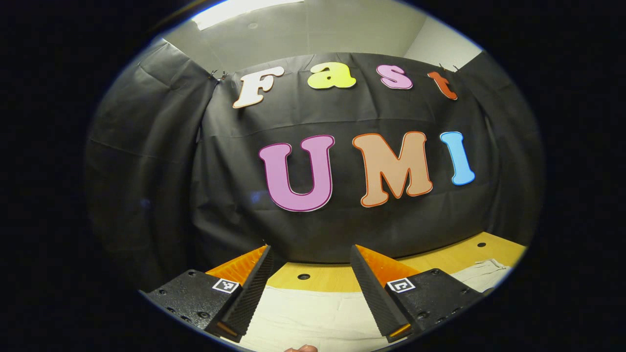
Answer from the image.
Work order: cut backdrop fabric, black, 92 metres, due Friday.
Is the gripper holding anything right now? No, its jaws are open with nothing between them.
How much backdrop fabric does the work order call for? The work order calls for 92 metres of backdrop fabric.
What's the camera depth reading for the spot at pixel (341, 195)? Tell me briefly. 57.7 cm, roughly.
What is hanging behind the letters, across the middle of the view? A black cloth backdrop
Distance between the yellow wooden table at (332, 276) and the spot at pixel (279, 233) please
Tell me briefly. 30.3 cm or so.
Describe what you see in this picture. A fisheye view shows an open two-jaw gripper in front of a black cloth backdrop with colorful letters spelling "Fast UMI".
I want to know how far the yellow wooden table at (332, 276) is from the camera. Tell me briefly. Maybe 51.8 cm.
